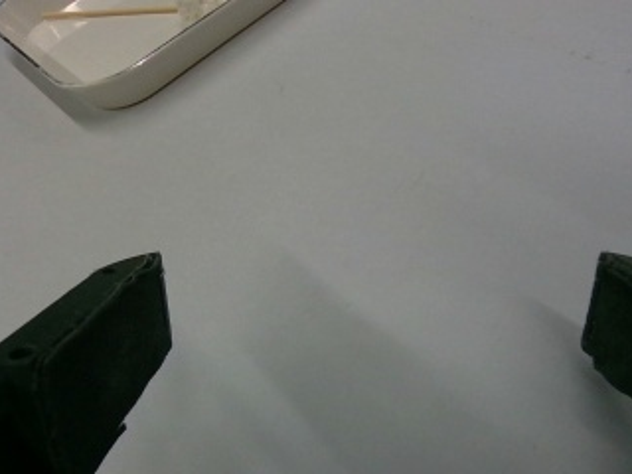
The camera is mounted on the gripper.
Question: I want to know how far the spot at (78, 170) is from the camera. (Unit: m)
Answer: 0.182 meters

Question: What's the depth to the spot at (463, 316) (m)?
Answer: 0.109 meters

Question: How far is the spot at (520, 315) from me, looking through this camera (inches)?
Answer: 4.2 inches

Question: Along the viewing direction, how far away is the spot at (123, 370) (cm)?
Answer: 7.5 centimeters

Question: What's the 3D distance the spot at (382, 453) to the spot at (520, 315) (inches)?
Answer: 1.9 inches

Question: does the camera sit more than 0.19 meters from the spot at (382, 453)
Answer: no

